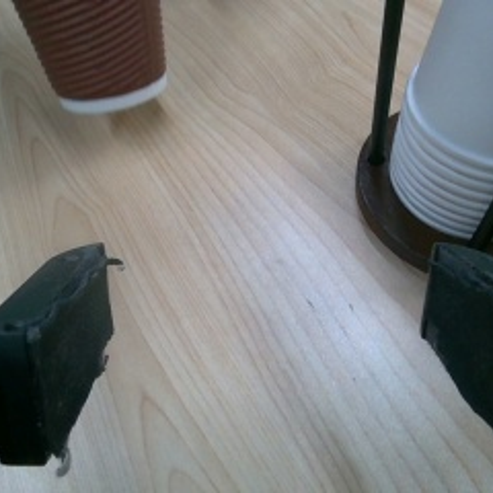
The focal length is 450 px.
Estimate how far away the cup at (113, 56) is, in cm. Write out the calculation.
Actual size ≈ 6.1 cm
Endpoints: (38, 56), (163, 56)
Size in the image = 163 - 38 = 125 px
Distance = focal length * actual size / size in the image = 450 * 6.1 / 125 = 22.0 cm
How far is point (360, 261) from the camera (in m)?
0.203
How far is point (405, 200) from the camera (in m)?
0.197
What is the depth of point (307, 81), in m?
0.275
